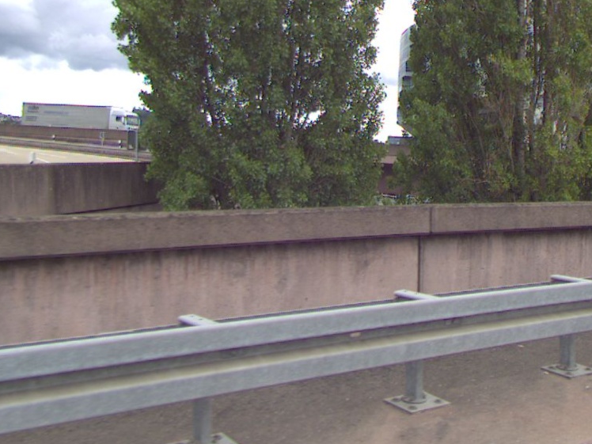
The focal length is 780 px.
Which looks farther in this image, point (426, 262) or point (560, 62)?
point (560, 62)

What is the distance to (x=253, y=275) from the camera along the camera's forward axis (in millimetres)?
4985

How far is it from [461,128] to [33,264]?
67.9 feet

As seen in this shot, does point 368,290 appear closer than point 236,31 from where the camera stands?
Yes

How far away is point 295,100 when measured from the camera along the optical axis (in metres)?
15.9

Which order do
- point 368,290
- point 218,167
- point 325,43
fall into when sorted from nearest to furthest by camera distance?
1. point 368,290
2. point 218,167
3. point 325,43

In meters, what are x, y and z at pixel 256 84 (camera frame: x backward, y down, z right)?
(-15.94, -2.73, -0.80)

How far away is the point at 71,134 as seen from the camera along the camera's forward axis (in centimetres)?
7003

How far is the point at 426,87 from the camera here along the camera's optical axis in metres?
20.8

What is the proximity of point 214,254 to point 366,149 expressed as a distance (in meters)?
12.8

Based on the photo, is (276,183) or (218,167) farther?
(218,167)

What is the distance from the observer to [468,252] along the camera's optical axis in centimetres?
600

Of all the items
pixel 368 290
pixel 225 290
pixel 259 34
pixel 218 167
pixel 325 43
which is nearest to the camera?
pixel 225 290

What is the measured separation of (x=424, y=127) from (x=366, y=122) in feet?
11.3

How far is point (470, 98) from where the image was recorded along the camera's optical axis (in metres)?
19.8

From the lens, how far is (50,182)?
14.5m

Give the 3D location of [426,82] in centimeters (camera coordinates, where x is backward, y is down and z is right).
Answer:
(-2076, -362, 356)

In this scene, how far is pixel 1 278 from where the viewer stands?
4.18 meters

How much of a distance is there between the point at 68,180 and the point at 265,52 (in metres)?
4.40

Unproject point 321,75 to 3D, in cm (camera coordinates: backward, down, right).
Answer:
(-1545, -281, 52)

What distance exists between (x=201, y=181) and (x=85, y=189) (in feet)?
7.69

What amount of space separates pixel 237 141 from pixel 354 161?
125 inches

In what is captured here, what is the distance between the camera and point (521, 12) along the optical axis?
20486 millimetres
